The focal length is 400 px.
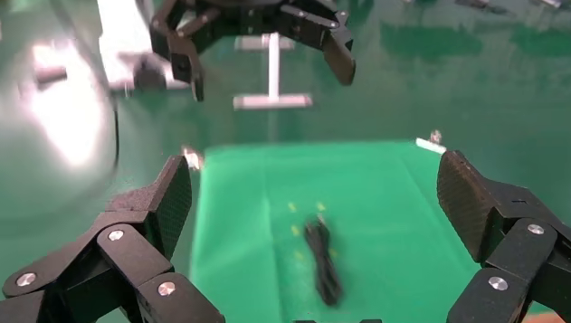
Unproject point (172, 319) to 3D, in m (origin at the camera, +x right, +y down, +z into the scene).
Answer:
(-0.021, 0.030, 0.076)

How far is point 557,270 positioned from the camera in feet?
0.312

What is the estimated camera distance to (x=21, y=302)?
0.264 ft

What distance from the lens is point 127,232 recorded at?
101mm

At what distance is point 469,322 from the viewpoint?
72 millimetres

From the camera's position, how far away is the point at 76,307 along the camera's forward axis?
0.095 metres

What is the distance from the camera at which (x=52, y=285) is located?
8.7 centimetres

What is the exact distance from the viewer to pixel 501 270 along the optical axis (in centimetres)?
8.5

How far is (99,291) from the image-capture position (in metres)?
0.098

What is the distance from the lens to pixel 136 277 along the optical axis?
0.087 meters
